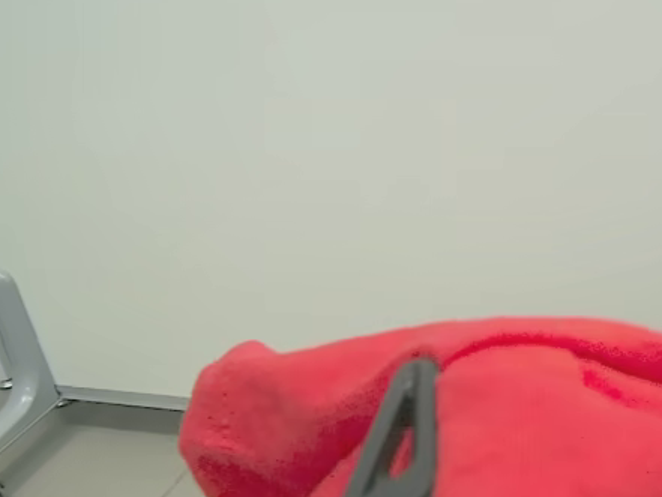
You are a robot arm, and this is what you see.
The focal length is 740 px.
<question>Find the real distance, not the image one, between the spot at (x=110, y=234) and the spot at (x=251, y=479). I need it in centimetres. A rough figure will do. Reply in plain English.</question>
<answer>Straight-line distance, the spot at (x=110, y=234) to the spot at (x=251, y=479): 75 centimetres.</answer>
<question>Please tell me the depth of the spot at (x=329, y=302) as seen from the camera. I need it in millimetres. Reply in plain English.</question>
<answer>The distance from the camera to the spot at (x=329, y=302) is 787 millimetres.</answer>
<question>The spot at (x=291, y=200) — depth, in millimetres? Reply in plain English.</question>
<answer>The depth of the spot at (x=291, y=200) is 751 millimetres.</answer>
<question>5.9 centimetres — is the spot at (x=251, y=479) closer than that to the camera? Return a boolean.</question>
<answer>false</answer>
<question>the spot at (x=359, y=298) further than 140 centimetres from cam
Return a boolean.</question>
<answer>false</answer>
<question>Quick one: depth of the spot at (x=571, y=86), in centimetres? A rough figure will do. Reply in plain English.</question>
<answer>Along the camera's viewing axis, the spot at (x=571, y=86) is 61 centimetres out.</answer>
